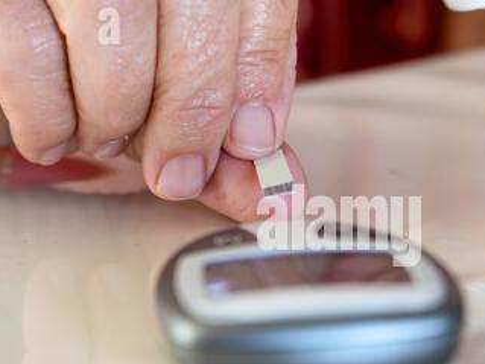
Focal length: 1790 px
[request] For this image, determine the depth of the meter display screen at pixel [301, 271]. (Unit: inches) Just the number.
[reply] 13.3
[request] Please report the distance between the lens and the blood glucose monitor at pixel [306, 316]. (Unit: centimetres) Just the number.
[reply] 32.4
